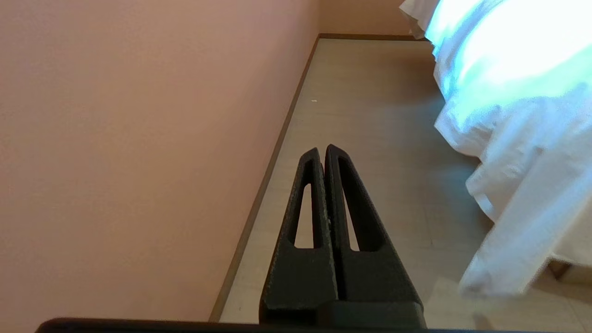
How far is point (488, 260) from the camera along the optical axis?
0.60 meters

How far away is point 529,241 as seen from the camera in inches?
20.93

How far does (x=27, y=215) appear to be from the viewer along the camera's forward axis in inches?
10.83

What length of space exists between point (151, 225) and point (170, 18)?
32.3 centimetres

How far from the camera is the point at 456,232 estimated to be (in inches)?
37.98

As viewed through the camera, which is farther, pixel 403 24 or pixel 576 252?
pixel 403 24

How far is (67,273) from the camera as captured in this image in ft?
1.06

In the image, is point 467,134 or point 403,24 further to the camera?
point 403,24

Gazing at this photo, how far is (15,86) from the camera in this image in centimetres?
25.5

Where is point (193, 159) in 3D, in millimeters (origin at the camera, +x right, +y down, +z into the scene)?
(-201, -23, 586)

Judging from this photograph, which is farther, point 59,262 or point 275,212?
point 275,212

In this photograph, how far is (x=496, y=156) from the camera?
0.58 m

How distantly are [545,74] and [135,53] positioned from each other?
675 mm

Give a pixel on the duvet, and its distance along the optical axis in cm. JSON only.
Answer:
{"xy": [509, 115], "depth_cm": 55.8}

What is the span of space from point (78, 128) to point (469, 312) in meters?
0.90

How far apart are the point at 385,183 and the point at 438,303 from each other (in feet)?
1.58

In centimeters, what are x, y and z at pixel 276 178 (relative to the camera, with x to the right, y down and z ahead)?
(-8.0, 3.0, 118.6)

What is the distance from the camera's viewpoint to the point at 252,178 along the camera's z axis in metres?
0.99
